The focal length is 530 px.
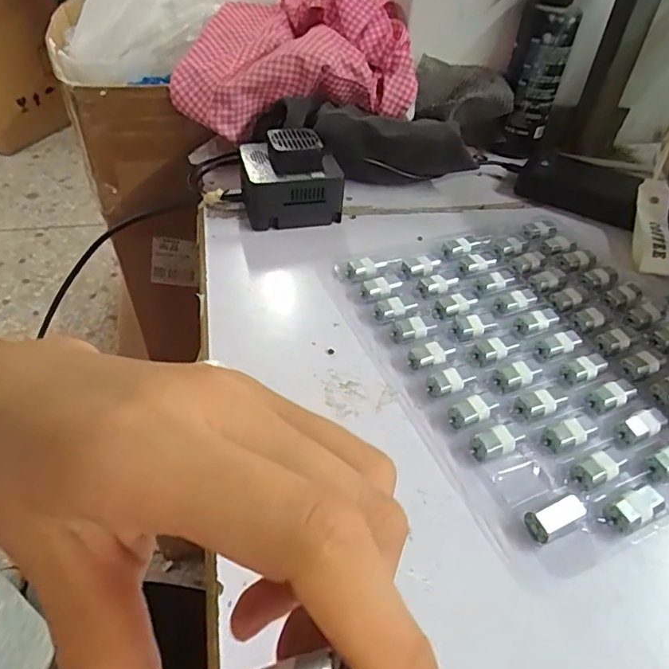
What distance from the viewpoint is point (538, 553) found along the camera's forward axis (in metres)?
0.251

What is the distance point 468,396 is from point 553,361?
70 millimetres

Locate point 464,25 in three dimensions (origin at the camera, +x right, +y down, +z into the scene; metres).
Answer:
(0.139, -0.331, 0.548)

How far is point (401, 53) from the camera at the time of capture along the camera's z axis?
1.622 ft

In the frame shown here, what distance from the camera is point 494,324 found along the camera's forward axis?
0.356 meters

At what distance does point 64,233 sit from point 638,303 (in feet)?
5.468

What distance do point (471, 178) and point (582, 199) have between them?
0.108m

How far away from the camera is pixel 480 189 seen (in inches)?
20.31

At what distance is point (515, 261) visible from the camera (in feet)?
1.354

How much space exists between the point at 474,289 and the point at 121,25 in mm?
490

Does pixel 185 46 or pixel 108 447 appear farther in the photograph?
pixel 185 46

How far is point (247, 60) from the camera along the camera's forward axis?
0.496 meters

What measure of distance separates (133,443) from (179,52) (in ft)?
1.787

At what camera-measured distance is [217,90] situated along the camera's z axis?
0.479 metres

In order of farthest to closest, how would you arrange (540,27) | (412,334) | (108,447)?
(540,27), (412,334), (108,447)

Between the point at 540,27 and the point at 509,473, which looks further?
the point at 540,27

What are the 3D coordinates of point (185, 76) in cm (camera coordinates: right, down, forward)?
(-14.0, -24.3, 49.3)

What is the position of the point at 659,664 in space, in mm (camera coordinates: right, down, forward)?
(138, 140, 225)

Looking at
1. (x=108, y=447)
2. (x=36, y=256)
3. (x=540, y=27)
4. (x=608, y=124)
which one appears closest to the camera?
(x=108, y=447)

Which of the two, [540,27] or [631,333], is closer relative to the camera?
[631,333]

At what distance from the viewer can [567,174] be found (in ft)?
1.624

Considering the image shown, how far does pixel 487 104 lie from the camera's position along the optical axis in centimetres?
52.8

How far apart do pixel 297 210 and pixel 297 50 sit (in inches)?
6.40
